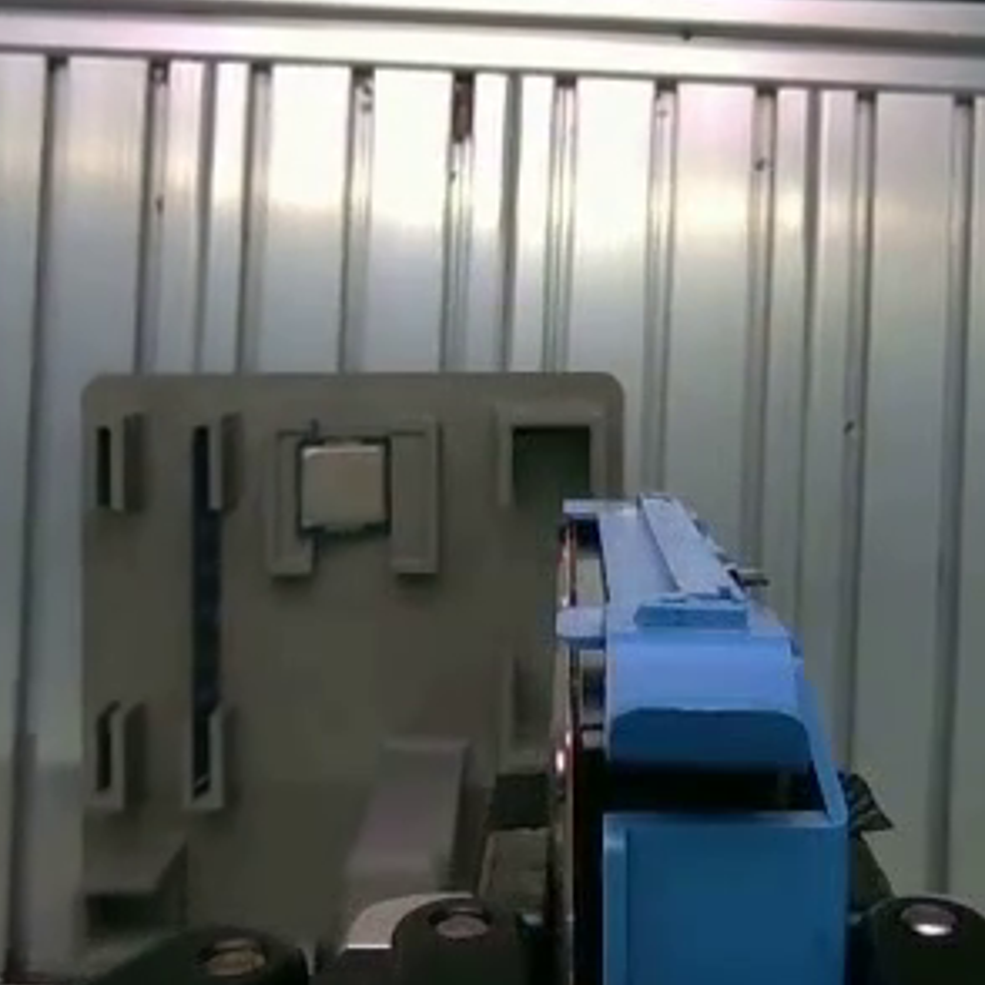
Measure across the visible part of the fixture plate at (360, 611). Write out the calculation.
Real span ≈ 21.2 cm
Opposite edges: (331, 930), (348, 377)
Apparent span = √((348 - 331)² + (930 - 377)²) = 553 px
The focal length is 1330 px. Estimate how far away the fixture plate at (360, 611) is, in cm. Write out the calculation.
Distance = focal length · real span / apparent span = 1330 · 21.2 / 553 = 51.0 cm
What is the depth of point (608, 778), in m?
0.122
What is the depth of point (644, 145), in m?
0.526
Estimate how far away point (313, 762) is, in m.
0.506
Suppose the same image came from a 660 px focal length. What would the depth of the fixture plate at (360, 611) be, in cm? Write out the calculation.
Distance = focal length · real span / apparent span = 660 · 21.2 / 553 = 25.3 cm
